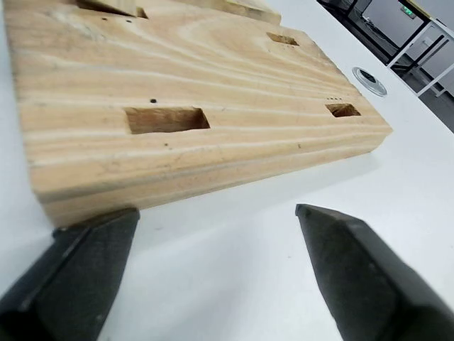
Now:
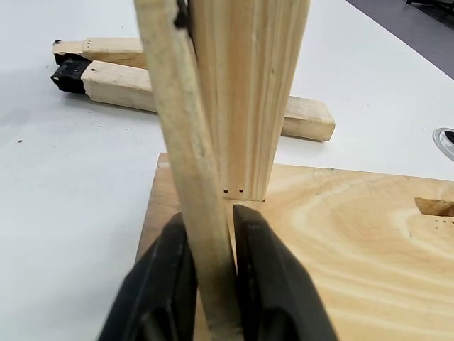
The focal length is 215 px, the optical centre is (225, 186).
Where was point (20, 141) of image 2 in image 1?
out of view
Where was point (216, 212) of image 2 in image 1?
moved
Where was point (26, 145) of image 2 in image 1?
out of view
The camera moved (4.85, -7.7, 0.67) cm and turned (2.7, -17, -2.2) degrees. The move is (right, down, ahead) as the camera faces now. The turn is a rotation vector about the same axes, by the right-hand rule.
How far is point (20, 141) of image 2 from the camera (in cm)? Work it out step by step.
Match in image 1: out of view, so can't triangulate
Depth by eye ≈ 16.3 cm
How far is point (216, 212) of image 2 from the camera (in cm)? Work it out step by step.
Match in image 1: it moved, so can't triangulate
Depth by eye ≈ 6.2 cm
